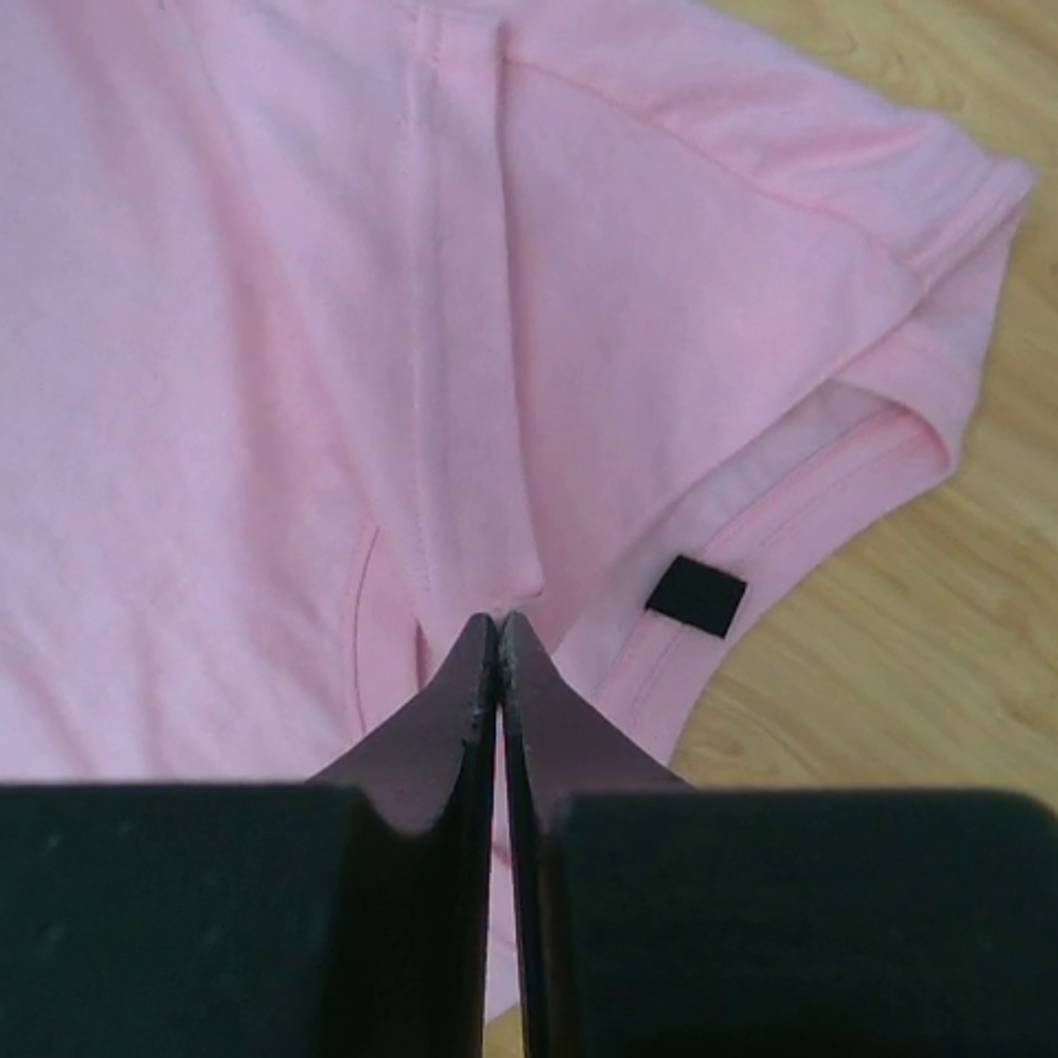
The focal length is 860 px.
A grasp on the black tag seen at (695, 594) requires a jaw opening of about 0.8 inches.
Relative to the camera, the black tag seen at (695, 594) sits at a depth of 8.4 inches.
